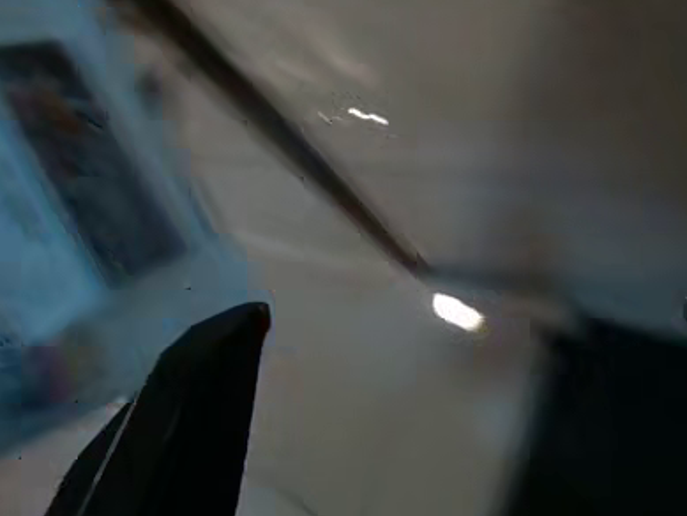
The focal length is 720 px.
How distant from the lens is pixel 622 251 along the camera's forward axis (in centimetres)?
83.6

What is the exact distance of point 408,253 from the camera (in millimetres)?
1051

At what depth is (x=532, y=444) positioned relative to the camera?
83.3 cm

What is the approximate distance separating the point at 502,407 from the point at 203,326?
2.714 ft

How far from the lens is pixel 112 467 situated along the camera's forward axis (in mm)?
77

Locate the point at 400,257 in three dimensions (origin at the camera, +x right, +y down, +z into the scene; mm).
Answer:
(82, -3, 1019)

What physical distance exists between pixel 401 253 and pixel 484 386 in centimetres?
22.7

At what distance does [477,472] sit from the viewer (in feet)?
2.861

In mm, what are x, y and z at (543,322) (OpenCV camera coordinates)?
(252, 81, 879)

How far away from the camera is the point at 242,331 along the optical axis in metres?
0.100

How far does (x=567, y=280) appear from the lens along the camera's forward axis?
87.3 centimetres

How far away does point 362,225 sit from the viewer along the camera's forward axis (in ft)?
3.086

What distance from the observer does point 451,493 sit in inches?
34.95

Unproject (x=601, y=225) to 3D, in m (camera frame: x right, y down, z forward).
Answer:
(0.328, -0.041, 0.868)
